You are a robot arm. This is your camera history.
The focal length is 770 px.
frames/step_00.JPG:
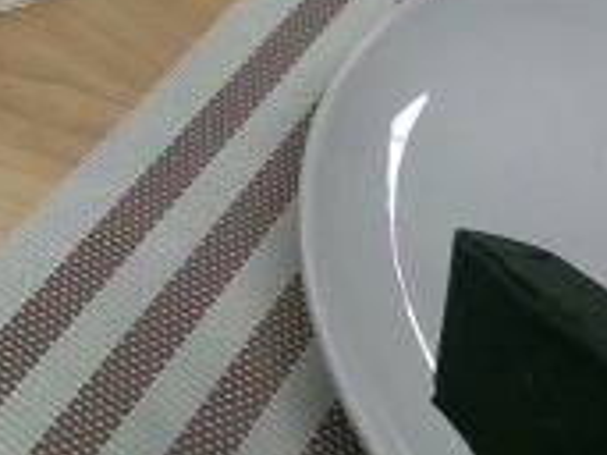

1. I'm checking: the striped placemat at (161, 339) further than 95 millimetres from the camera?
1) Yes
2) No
1
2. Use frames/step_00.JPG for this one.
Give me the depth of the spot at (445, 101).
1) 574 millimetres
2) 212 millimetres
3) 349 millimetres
2
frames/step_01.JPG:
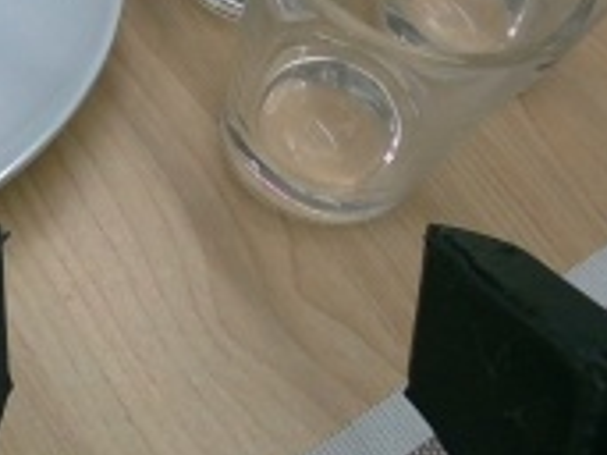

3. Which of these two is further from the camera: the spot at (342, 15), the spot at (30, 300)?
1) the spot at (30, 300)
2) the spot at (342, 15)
1
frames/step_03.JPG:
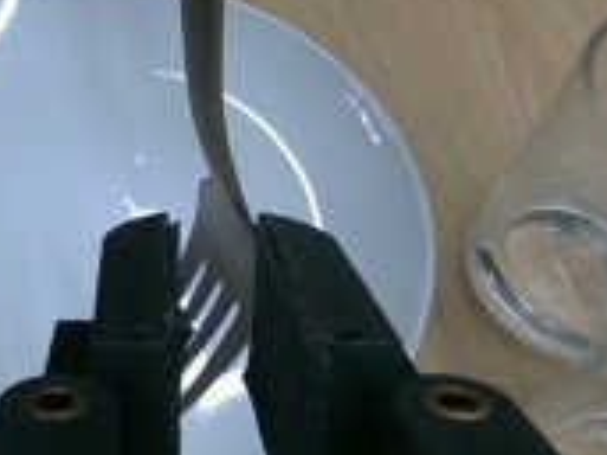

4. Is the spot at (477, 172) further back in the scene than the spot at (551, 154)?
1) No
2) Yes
2
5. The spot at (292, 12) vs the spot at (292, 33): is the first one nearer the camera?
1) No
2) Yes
1
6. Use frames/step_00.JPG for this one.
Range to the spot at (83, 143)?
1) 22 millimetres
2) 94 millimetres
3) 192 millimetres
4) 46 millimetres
3
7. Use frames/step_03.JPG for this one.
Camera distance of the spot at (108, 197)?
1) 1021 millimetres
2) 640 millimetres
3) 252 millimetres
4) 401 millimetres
3
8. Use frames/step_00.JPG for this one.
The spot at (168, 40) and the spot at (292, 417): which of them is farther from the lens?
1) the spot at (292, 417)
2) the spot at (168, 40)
2
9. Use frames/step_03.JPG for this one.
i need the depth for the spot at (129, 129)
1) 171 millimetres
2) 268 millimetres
2
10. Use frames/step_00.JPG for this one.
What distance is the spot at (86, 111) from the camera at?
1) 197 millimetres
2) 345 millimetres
1
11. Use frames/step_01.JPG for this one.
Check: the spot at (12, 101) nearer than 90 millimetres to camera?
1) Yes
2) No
2
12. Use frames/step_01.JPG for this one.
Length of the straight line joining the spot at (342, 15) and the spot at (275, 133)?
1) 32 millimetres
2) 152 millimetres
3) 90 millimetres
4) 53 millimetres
4
